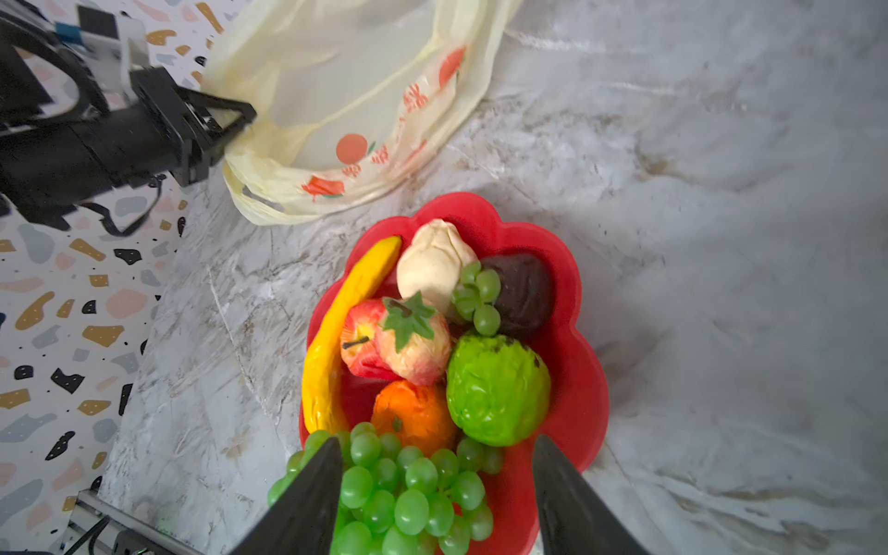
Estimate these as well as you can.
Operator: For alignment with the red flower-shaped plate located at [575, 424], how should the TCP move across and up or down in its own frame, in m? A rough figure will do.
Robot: The gripper should go 0.08 m to the right and 0.06 m down.
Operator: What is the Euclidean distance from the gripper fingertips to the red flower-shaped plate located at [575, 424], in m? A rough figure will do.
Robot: 0.12 m, roughly.
